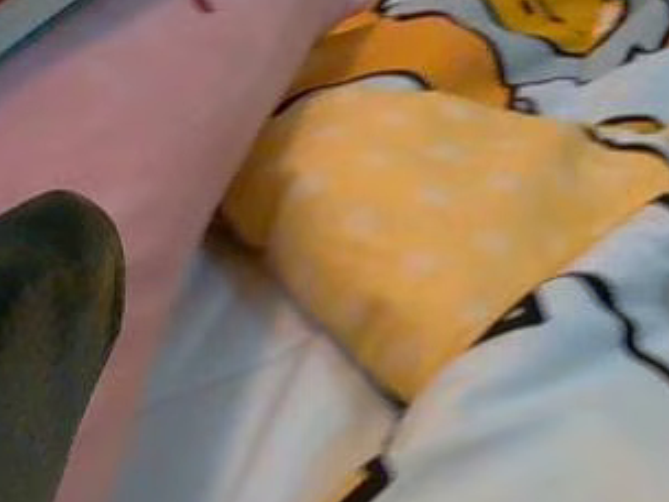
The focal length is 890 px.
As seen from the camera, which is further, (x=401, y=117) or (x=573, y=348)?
(x=401, y=117)

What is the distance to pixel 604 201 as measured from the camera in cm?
30.6

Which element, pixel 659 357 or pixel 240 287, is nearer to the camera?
pixel 659 357

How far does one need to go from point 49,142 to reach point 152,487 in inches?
4.09

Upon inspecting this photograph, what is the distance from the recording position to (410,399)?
269mm

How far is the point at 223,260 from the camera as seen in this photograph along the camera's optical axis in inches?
13.28

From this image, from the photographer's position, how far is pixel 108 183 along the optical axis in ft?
0.739

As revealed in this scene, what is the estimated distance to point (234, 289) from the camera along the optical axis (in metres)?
0.325

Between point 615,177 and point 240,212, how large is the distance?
0.447 ft

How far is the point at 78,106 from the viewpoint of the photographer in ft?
0.753

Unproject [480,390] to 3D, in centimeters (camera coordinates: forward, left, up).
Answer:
(23.8, -3.8, -3.6)

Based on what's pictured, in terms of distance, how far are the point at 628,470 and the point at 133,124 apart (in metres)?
0.153

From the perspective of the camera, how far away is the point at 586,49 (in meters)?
0.490

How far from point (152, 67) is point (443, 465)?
135mm

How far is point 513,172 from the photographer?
320 millimetres

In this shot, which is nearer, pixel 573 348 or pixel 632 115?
pixel 573 348

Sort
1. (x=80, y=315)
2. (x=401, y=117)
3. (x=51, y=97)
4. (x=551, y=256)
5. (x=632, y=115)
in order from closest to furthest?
(x=80, y=315), (x=51, y=97), (x=551, y=256), (x=401, y=117), (x=632, y=115)

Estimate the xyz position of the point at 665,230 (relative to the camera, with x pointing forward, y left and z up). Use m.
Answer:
(0.275, -0.101, 0.007)

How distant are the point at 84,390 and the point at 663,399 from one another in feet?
0.584

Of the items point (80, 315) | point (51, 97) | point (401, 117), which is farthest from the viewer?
point (401, 117)

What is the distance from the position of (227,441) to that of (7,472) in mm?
202

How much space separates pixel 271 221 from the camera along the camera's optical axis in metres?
0.321

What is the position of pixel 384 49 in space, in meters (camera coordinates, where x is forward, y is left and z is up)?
(0.440, -0.024, 0.100)
